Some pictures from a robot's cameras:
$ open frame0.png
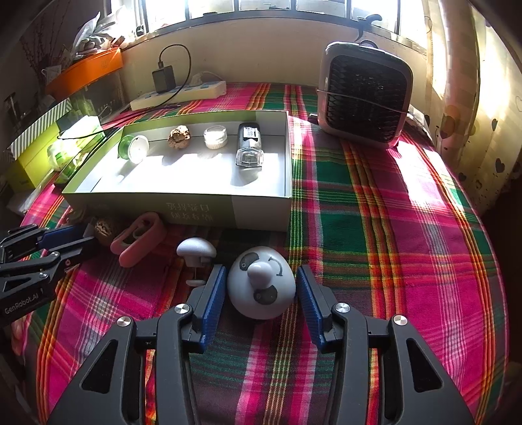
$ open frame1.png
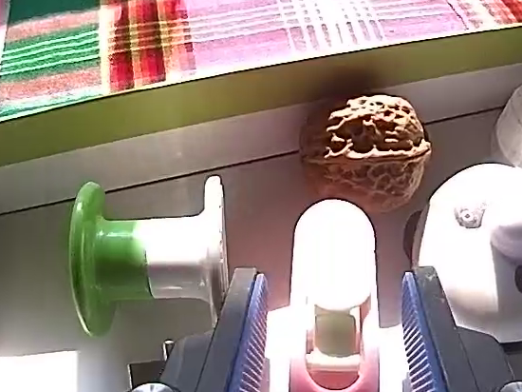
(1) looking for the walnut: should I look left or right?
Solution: right
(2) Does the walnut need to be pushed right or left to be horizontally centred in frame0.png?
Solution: right
